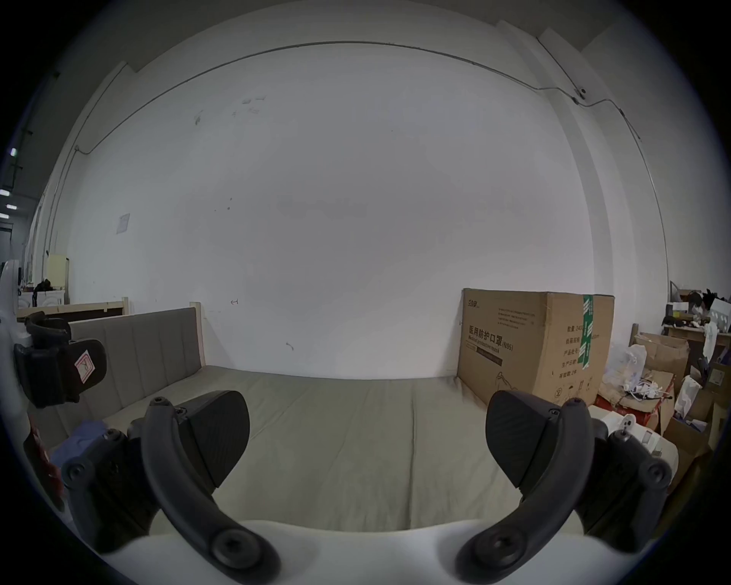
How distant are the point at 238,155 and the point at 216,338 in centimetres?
114.8

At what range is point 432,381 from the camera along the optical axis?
105.2 cm

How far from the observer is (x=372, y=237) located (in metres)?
1.086

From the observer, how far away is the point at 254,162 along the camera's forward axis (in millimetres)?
1046

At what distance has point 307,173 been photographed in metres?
1.061

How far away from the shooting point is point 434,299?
43.64 inches

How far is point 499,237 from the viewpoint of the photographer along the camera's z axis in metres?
1.103

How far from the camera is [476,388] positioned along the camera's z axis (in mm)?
882

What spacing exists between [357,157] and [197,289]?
4.035 ft

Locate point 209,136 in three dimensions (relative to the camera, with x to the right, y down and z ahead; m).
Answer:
(-1.139, -1.142, 1.017)

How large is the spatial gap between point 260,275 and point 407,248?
79.6cm

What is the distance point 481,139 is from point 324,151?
103.1cm

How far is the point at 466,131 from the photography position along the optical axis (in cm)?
106.7

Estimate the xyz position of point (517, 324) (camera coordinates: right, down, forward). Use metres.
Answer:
(0.544, 0.113, 0.642)

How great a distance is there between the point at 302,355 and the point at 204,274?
2.514ft

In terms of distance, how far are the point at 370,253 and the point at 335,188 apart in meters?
0.410

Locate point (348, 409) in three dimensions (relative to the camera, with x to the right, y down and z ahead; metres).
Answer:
(-0.068, 0.461, 0.775)

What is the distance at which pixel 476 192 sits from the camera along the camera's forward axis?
1088 millimetres
